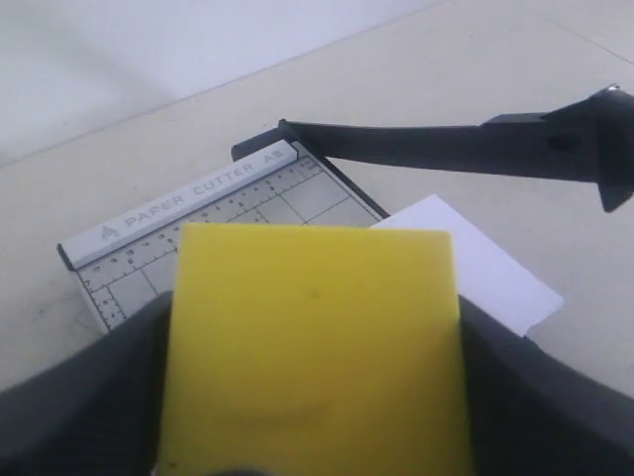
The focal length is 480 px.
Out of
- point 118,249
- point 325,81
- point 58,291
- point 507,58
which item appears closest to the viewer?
point 118,249

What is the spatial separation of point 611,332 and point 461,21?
397mm

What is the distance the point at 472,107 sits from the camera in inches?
18.13

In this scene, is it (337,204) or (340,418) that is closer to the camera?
(340,418)

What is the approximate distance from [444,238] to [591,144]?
116 millimetres

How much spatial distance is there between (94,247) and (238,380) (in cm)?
21.9

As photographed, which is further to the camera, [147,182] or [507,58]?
[507,58]

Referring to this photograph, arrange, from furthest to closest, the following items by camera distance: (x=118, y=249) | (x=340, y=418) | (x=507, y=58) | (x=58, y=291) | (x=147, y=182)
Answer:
(x=507, y=58), (x=147, y=182), (x=58, y=291), (x=118, y=249), (x=340, y=418)

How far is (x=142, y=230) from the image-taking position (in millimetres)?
295

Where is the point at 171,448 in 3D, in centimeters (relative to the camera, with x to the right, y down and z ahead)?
(-2.7, 4.5, 9.3)

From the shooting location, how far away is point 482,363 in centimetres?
9.2

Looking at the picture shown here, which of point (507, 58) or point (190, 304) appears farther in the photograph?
point (507, 58)

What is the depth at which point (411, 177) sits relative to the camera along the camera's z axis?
0.40 metres

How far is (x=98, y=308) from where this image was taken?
0.27 metres

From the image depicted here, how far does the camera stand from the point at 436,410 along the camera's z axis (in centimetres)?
9.7

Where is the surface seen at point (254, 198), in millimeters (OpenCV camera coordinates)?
(-38, -12, 322)

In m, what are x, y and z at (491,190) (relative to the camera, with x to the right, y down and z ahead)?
(0.148, -0.021, 0.391)

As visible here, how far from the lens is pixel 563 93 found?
0.48m

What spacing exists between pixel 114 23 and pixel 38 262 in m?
0.18

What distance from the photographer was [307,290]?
10.0 cm

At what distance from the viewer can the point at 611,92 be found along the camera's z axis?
0.18 meters

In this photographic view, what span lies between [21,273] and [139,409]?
0.28 meters

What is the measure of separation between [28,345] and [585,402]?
0.31m
